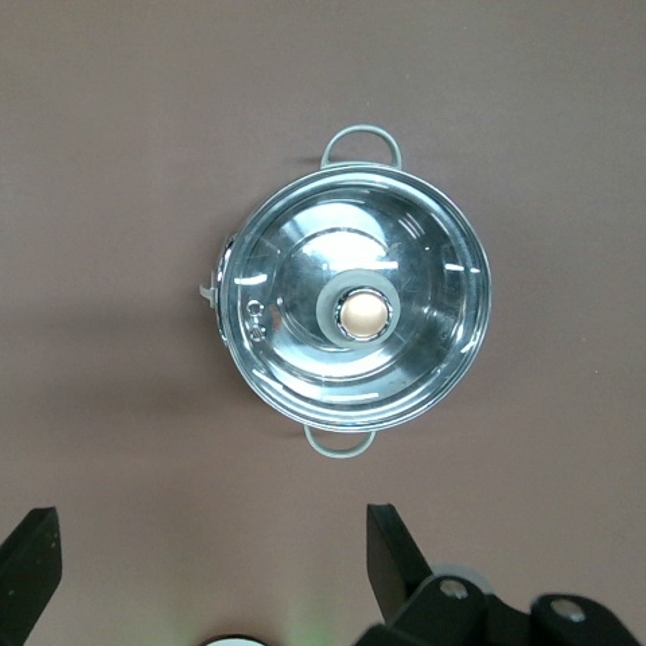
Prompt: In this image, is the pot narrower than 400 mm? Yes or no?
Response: yes

